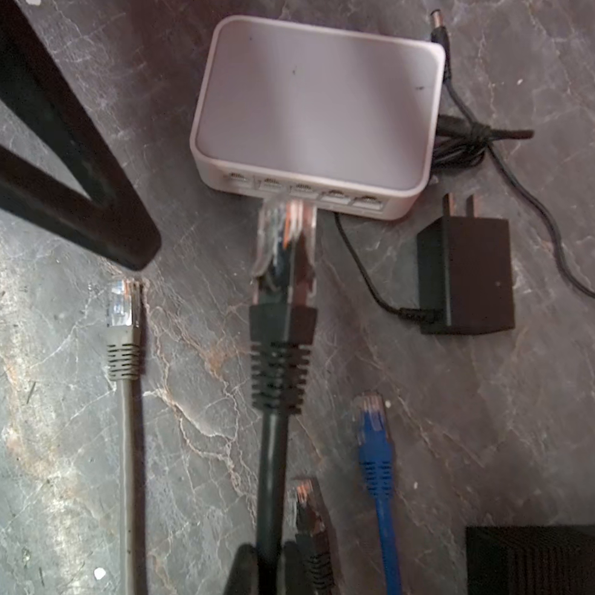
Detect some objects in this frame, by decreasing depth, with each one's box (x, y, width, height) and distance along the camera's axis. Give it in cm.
black power adapter: [417, 195, 98, 139]; 18.4 cm
white network switch: [190, 16, 254, 204]; 17.7 cm

